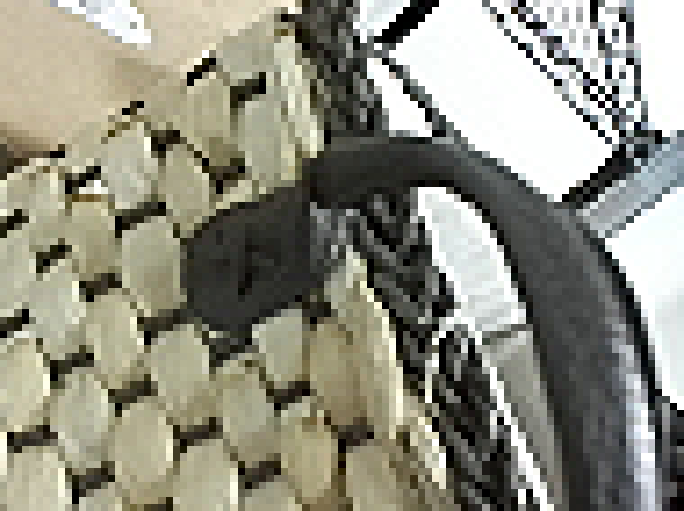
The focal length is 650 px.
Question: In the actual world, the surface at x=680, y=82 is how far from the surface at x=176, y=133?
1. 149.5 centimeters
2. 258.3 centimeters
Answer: 1

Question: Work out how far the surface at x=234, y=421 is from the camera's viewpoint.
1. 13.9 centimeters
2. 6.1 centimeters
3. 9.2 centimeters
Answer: 1

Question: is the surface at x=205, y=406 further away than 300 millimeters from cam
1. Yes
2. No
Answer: 2

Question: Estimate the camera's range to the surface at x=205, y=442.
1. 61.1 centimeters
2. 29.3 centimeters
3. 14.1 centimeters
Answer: 3

